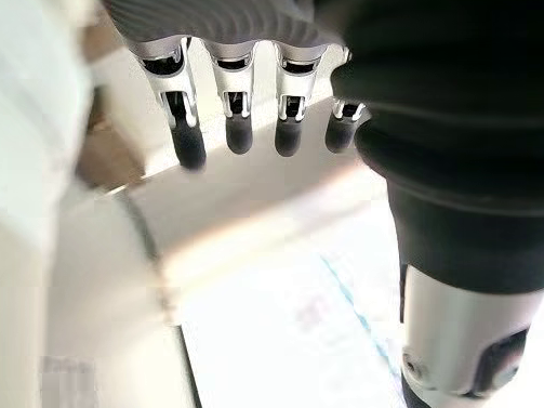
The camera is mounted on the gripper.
Next, the distance between point (x=430, y=229) and point (x=402, y=7). Use centimeters. Number only. 3.3
Next, the distance between point (x=472, y=234) and point (x=244, y=109). Use centimeters. Number only. 12.1
Next, the distance between point (x=397, y=221) and point (x=399, y=78). Use centimeters. Number only. 2.5
Range to point (x=472, y=234)? Use centimeters. Number only. 5.1
What is the depth value of point (x=399, y=78)? Use centimeters. Number only. 5.0
So is point (x=397, y=221) further from the camera than 2.6 centimetres, would you say? (yes/no) yes
